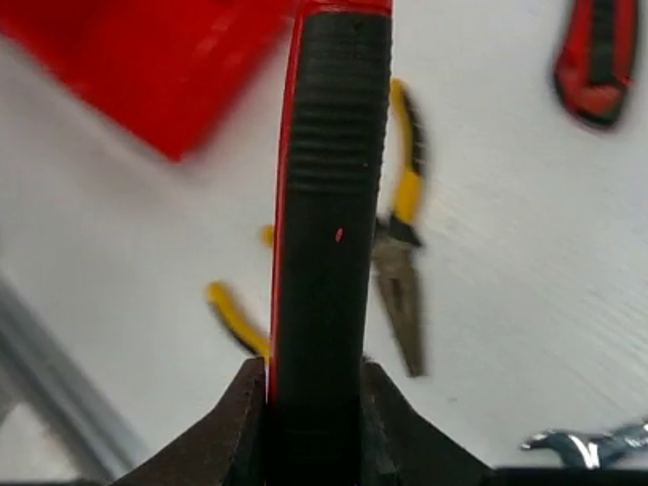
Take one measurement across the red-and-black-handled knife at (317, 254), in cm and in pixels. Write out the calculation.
True size ≈ 1.6 cm
Endpoints: (275, 251), (370, 259)
Size in pixels = √((370 - 275)² + (259 - 251)²) = 95 px
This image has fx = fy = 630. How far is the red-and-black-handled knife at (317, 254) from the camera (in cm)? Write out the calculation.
Depth = focal length × true size / size in pixels = 630 × 1.6 / 95 = 10.6 cm
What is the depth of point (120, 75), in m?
0.44
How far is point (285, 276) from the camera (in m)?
0.11
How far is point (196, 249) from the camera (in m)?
0.38
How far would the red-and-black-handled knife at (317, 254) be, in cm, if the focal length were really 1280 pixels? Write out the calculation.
Depth = focal length × true size / size in pixels = 1280 × 1.6 / 95 = 21.6 cm
